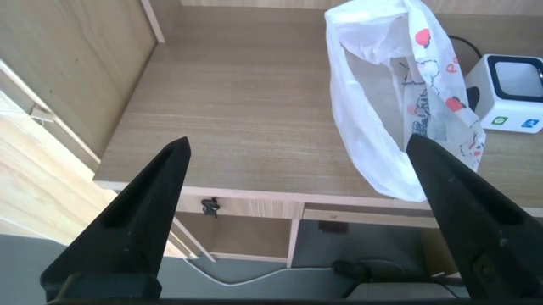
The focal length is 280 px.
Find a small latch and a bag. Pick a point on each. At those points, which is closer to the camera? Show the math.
Small latch: at (209, 203), depth ≈ 44.7 cm
Bag: at (394, 67), depth ≈ 52.9 cm
Depths: 44.7 < 52.9
Closer to the camera: small latch
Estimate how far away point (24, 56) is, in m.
0.313
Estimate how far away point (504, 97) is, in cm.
42.5
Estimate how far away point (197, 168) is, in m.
0.419
